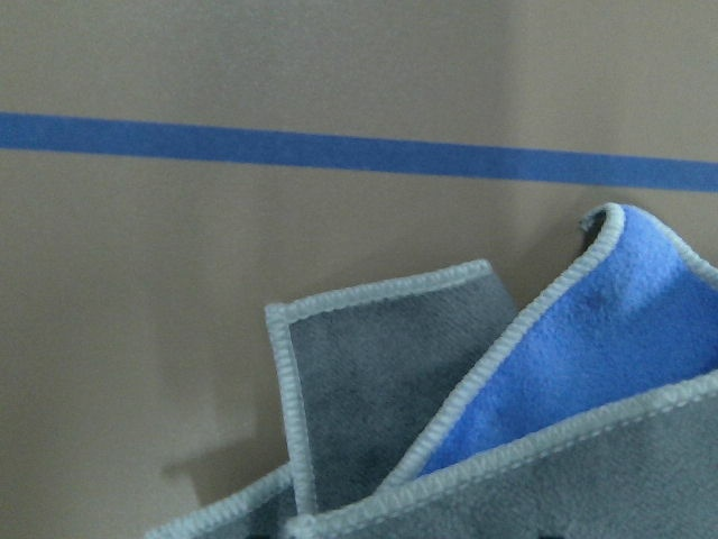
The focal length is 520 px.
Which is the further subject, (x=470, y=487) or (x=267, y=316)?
(x=267, y=316)

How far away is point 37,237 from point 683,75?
213mm

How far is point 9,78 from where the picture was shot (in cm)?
14.7

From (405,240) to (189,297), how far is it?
71 mm

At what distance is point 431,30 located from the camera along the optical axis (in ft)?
0.528

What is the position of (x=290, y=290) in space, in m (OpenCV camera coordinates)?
(-0.022, 0.007, 0.166)

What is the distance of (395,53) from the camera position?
0.526 ft

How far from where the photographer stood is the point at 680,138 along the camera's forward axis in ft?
0.578

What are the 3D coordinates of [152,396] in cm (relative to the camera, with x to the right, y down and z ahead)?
(-6.6, 4.1, 16.4)

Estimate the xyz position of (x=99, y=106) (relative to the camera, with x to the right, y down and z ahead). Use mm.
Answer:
(-76, -47, 151)

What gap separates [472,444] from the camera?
0.498ft

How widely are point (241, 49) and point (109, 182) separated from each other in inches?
2.19

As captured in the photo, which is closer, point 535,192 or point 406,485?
point 406,485

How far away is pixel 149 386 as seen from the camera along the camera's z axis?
16.4cm

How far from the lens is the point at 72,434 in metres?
0.162

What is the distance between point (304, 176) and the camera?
0.530 ft

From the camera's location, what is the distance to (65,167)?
15.2 centimetres

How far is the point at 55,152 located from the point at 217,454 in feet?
0.345

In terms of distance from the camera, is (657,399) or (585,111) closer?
(657,399)

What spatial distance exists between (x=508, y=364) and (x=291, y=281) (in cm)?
7.3
